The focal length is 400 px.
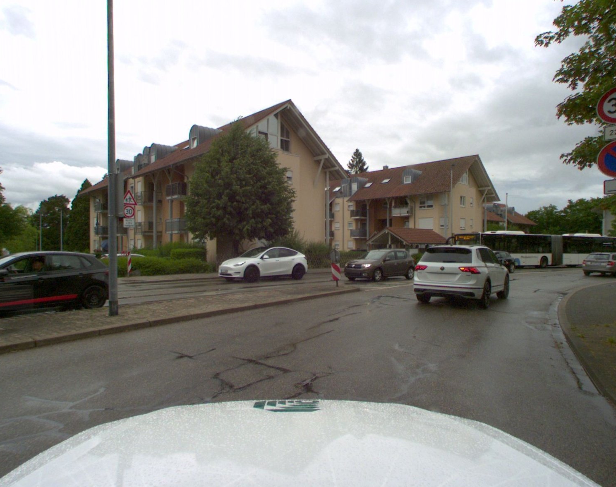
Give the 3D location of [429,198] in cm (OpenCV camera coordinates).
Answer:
(1467, -545, 5056)

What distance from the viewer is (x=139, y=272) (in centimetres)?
1929

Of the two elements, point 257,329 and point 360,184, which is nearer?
point 257,329

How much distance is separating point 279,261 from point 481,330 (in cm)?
1226

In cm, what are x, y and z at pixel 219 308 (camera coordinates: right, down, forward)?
(-205, 145, 901)

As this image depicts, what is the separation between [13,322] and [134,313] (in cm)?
208

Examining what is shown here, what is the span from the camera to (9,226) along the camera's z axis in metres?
34.1

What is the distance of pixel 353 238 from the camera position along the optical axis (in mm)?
57556

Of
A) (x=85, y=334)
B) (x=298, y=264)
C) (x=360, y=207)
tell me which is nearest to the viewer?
(x=85, y=334)

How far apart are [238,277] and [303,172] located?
1864 cm

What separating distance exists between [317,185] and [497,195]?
106 feet

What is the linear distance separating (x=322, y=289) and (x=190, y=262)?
1039 centimetres

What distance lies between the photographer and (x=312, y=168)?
35867 millimetres

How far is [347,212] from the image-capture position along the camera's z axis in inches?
2331

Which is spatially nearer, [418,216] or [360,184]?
[418,216]

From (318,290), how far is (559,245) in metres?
29.9

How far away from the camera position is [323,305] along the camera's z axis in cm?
1050

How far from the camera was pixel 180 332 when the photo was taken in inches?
269

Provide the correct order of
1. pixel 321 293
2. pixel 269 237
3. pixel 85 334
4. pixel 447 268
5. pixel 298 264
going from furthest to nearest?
pixel 269 237 → pixel 298 264 → pixel 321 293 → pixel 447 268 → pixel 85 334

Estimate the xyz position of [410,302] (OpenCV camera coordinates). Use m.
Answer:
(2.69, 1.57, 11.01)

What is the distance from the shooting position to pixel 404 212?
171ft

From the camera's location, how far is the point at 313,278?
2035cm

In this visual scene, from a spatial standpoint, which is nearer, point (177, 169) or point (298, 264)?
point (298, 264)
